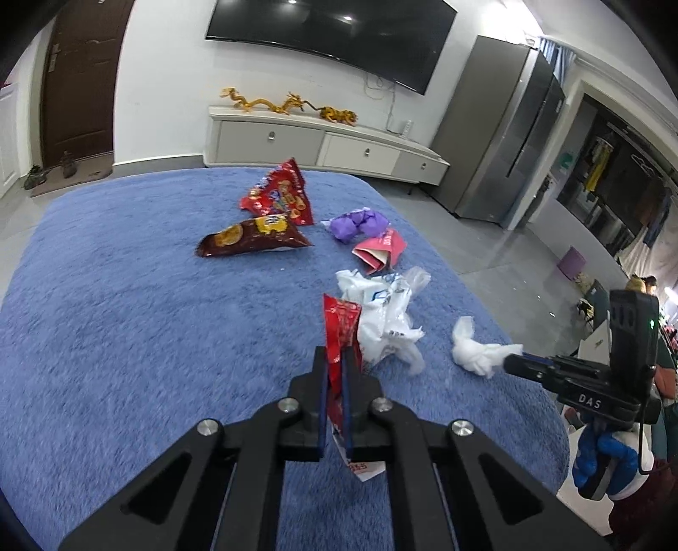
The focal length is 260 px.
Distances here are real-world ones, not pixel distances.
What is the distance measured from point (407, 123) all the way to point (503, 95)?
2.855 feet

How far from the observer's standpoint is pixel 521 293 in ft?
4.873

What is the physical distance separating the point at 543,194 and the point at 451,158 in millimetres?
2025

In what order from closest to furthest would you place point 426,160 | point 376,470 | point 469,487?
1. point 469,487
2. point 376,470
3. point 426,160

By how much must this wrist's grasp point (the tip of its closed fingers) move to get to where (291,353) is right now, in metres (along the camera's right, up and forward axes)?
(-0.034, -0.018, 0.064)

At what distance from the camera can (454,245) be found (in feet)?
5.195

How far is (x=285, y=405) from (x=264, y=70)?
65.00 inches

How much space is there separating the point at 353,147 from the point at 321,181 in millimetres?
1230

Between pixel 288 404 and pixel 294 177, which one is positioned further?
pixel 294 177

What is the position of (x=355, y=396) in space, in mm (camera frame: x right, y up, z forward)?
(7, -36, 80)

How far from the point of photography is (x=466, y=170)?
1.789m

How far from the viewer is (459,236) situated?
1740 millimetres

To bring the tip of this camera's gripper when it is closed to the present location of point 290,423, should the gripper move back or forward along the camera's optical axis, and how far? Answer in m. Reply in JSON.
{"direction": "back", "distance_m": 0.062}

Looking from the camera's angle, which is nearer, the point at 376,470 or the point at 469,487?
the point at 469,487

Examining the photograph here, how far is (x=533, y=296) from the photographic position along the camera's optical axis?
153.5 centimetres

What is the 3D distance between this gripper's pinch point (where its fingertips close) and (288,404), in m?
0.059

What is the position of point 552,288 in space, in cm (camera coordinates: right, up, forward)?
(207.9, -2.9, 185.0)

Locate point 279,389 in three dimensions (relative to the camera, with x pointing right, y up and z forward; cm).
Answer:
(-3.9, -7.3, 17.0)

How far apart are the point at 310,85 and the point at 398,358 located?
5.502 ft

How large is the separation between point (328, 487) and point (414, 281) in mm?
201

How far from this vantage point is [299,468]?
13.4cm

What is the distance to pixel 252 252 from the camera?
258mm

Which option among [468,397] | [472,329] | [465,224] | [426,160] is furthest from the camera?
[465,224]

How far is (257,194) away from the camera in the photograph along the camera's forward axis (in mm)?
266

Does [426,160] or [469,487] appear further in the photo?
[426,160]

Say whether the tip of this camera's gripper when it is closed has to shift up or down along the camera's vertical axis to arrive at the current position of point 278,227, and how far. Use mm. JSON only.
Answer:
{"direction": "up", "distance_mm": 92}

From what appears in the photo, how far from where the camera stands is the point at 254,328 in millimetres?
199
